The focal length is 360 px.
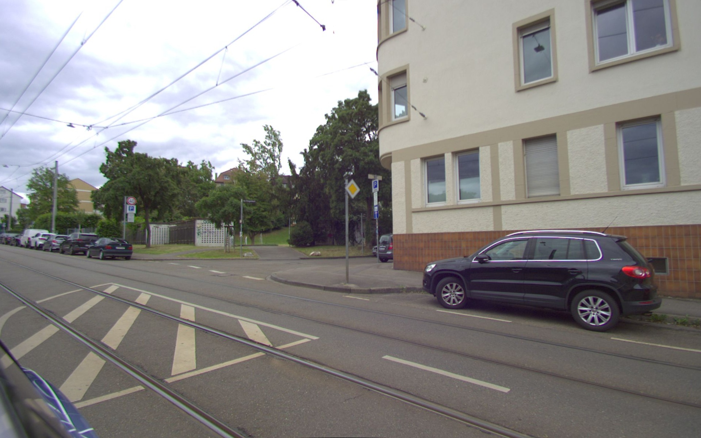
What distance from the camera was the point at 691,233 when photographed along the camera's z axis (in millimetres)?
8170

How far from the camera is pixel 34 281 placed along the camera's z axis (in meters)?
11.0

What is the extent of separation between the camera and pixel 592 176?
947cm

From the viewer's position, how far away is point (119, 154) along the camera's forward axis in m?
30.9

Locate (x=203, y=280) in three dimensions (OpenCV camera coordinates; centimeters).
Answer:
(-466, 202, 1201)

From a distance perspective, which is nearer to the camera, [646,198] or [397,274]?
[646,198]

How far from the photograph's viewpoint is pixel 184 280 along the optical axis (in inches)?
469

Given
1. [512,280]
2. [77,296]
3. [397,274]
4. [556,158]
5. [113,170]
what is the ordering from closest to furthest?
[512,280] → [77,296] → [556,158] → [397,274] → [113,170]

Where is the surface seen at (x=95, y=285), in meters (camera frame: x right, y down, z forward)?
(-7.13, 1.89, 10.42)

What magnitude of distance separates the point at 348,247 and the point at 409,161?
20.5 m

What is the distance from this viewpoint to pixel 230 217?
26.8 meters

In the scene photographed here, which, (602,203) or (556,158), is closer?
(602,203)

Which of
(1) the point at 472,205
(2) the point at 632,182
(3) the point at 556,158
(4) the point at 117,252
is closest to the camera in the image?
(2) the point at 632,182

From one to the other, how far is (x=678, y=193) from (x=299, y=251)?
2431 centimetres

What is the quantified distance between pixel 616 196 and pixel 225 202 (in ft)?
73.5

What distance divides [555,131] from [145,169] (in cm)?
2910

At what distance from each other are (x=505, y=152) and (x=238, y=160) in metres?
40.7

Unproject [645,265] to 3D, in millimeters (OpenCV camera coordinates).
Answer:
(4831, 744, 5862)

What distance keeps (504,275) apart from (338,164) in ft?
63.9

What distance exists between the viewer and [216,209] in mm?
26482

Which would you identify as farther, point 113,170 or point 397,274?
point 113,170

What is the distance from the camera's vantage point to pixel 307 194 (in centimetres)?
3332

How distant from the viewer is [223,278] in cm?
1264
